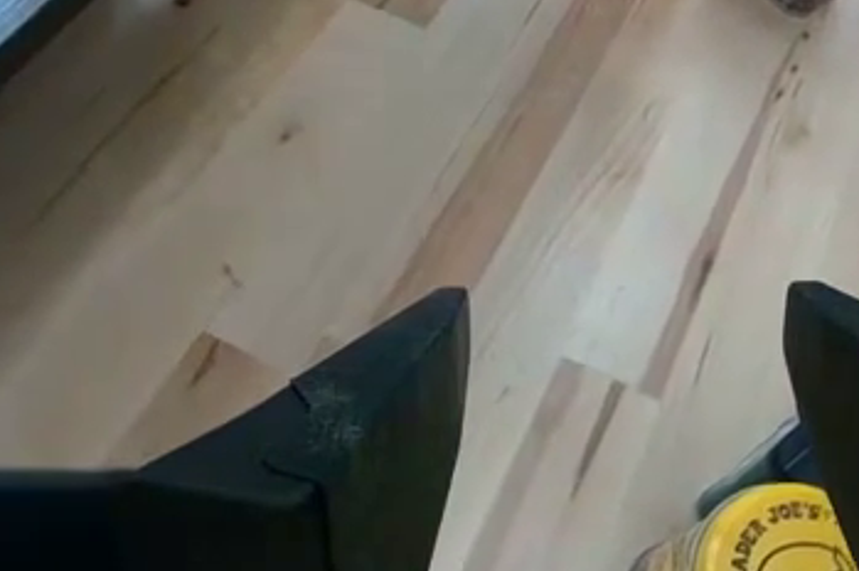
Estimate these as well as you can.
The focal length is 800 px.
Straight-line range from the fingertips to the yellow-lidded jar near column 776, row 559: 11.2 centimeters.
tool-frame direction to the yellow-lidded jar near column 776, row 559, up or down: Down.
